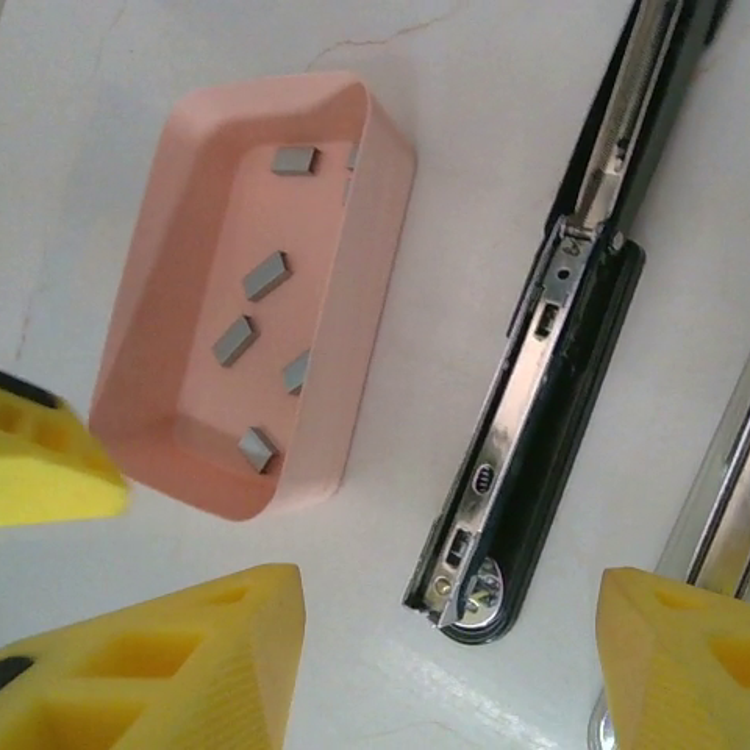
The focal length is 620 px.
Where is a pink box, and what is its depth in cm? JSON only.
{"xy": [172, 413], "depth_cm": 31.8}
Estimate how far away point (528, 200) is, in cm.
23.9
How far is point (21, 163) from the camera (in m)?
0.46
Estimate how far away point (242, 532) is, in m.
0.29
